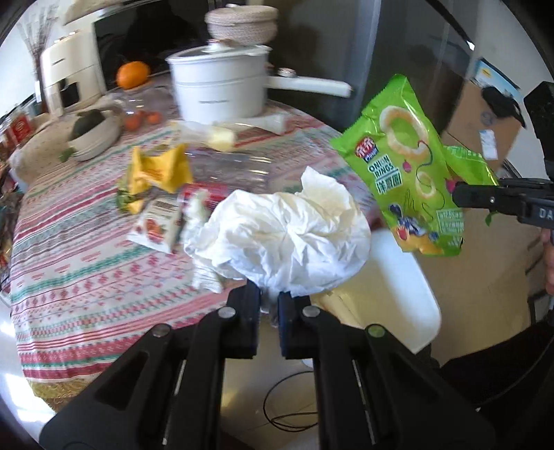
[request] quick check: pixel (201,150) or the small printed packet @ (158,225) closer to cam? Use a full sentence.
[reply] Pixel (201,150) and the small printed packet @ (158,225) differ in depth, and the closer of them is the small printed packet @ (158,225).
[request] How much greater is the camera distance to the white bin @ (391,294) than to the crumpled white tissue @ (287,239)? [centimeters] Use a full sentence.
[reply] How much farther the white bin @ (391,294) is than the crumpled white tissue @ (287,239) from the camera: 20.2 cm.
[request] Out of the white pot @ (220,87) and the yellow wrapper @ (161,170), which one is the farther away? Use a full sentence.
[reply] Of the white pot @ (220,87) and the yellow wrapper @ (161,170), the one with the larger depth is the white pot.
[request] Camera distance of pixel (297,263)? [centimeters] Use a full sentence.
[reply] The depth of pixel (297,263) is 8.8 cm.
